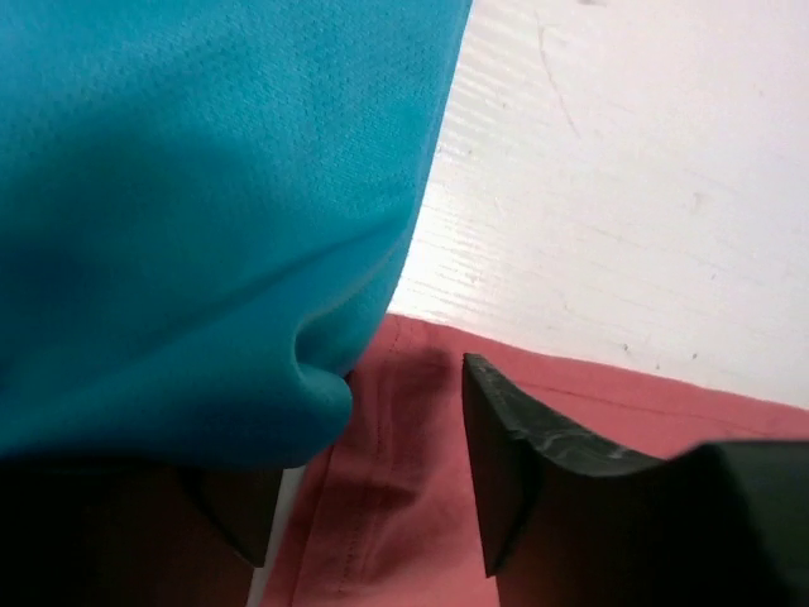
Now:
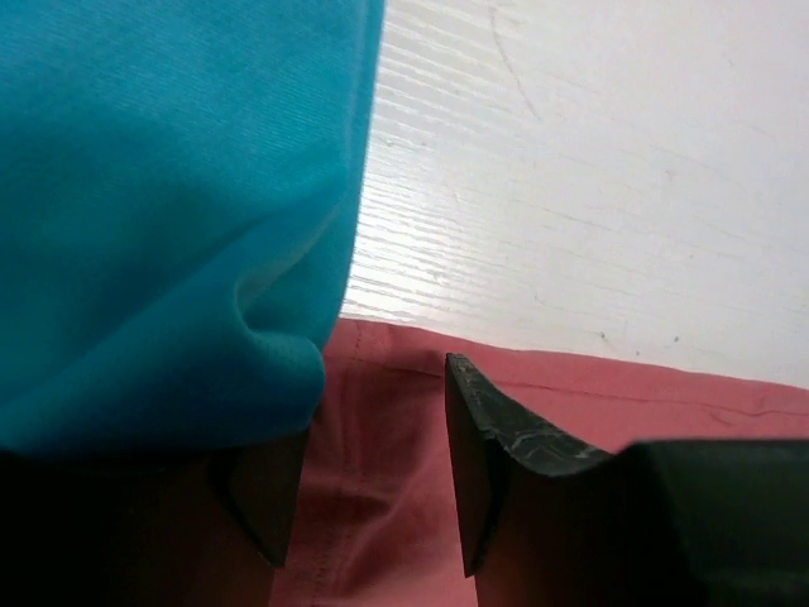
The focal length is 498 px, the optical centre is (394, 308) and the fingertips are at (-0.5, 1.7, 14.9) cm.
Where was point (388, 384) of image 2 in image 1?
[420, 380]
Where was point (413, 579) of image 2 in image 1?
[438, 572]
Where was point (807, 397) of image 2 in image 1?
out of view
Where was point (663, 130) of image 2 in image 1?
[694, 154]
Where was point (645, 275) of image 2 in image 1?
[669, 291]
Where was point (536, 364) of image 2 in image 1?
[563, 370]
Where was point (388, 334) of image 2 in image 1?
[425, 331]
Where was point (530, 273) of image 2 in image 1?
[561, 283]
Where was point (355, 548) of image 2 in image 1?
[383, 536]
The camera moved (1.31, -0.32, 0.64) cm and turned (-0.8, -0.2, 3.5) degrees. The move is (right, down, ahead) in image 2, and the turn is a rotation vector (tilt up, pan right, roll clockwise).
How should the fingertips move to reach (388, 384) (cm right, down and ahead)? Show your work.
Same point in image 1: (420, 380)
Lens distortion: small
Without the rotation = (420, 380) rotated by (0.8, 0.2, -3.5) degrees = (426, 371)
Shift in x = 426 - 388 = 38 px
Pixels from centre = 426 - 394 = 32 px
Depth = (focal length * move right - pixels from centre * move ahead) / shift = (498 * 1.31 - 32 * 0.64) / 38 = (652.38 - 20.48) / 38 = 631.9 / 38 = 16.6 cm
Right of the camera = (x - centre x) * depth / focal length = (388 - 394) * 16.6 / 498 = -0.2 cm
Down from the camera = (y - centre y) * depth / focal length = (384 - 308) * 16.6 / 498 = 2.5 cm
From the fingertips = (right, down, depth) - fingertips = (-0.2, 2.5, 16.6) - (-0.5, 1.7, 14.9) = (0.3, 0.8, 1.7) cm
Between the fingers? no
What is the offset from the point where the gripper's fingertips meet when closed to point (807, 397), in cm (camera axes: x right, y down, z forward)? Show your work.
Same point in image 1: out of view, so can't triangulate
Estimated depth ~ 22.6 cm
Right of the camera ~ 19.0 cm
Down from the camera ~ 4.1 cm
From the fingertips = (right, down, depth) - fingertips = (19.0, 4.1, 22.6) - (-0.5, 1.7, 14.9) = (19.5, 2.4, 7.7) cm
Between the fingers? no
